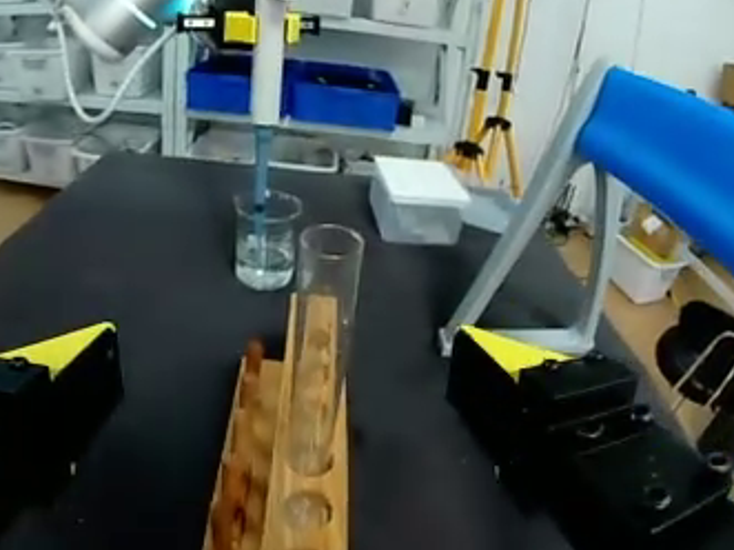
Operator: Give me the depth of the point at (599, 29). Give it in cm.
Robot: Its depth is about 214.6 cm.
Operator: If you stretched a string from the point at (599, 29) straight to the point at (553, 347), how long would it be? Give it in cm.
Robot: roughly 248.8 cm
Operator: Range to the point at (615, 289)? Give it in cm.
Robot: That's 206.9 cm.
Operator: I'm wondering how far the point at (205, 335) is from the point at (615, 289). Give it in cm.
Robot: Around 215.9 cm.
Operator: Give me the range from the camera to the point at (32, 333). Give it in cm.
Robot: Depth: 32.7 cm.
